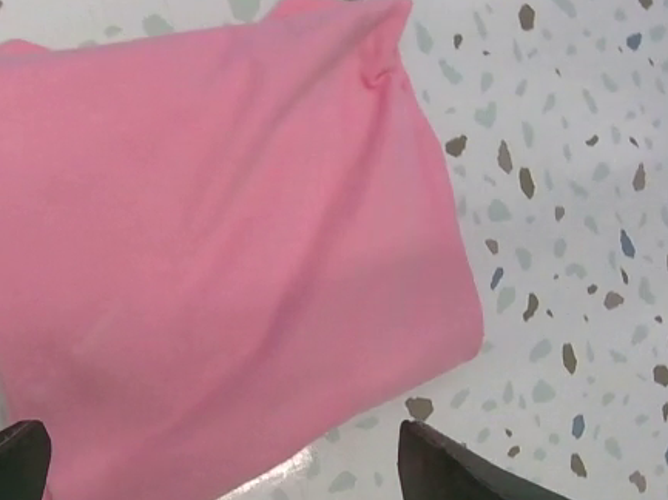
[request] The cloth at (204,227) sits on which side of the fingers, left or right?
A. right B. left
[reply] B
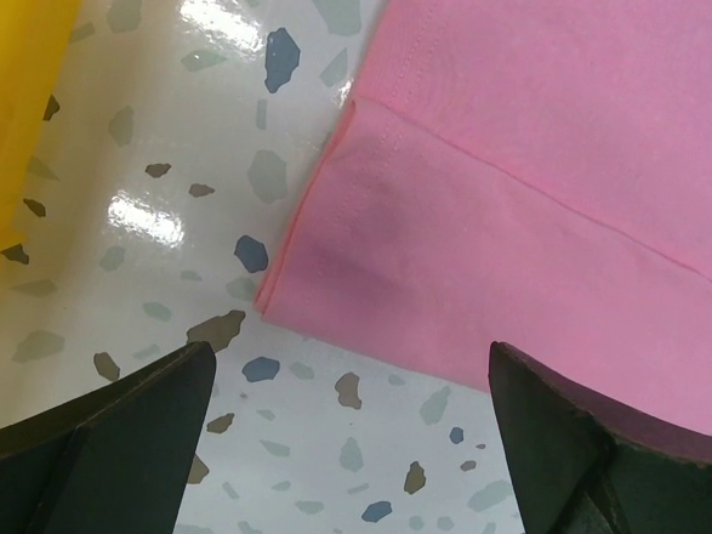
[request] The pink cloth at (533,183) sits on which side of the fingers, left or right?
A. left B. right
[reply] B
